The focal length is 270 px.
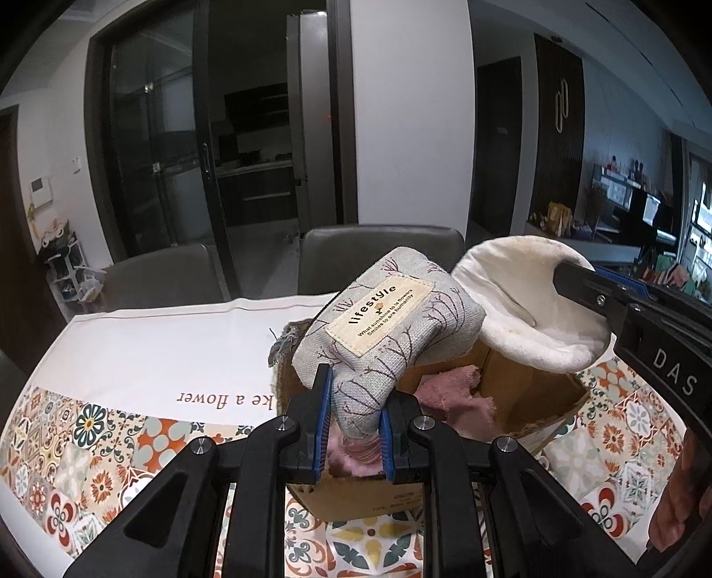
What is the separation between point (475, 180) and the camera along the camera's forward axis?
3019 mm

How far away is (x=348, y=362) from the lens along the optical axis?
10.3 centimetres

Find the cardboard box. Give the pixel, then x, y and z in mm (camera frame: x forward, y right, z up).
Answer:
[525,395], at (233, 180, -98)

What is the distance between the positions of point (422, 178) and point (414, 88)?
457mm

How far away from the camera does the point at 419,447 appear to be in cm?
7.0

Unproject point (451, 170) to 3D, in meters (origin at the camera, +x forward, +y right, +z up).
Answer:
(1.171, 0.484, 0.651)

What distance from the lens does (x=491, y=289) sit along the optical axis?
145 mm

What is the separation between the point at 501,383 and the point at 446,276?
0.755ft

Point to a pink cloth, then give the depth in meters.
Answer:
[449,395], 0.278 meters

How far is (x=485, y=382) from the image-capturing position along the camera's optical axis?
314mm

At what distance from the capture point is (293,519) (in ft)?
0.69

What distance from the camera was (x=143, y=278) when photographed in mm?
534

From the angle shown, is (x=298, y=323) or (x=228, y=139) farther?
(x=228, y=139)

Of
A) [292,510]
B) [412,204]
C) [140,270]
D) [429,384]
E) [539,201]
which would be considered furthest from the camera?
[539,201]

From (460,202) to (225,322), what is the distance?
4.095 ft

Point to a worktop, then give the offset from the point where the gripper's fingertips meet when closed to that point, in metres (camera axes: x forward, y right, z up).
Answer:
[147, 347], offset (0.296, -0.409, -0.053)

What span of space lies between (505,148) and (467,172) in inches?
69.65

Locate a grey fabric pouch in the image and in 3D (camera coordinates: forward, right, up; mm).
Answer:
(391, 338), at (101, 14, -13)

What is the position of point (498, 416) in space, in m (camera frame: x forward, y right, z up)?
(0.282, 0.179, -0.140)

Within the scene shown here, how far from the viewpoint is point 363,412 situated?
0.08 m

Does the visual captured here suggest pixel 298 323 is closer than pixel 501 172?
Yes
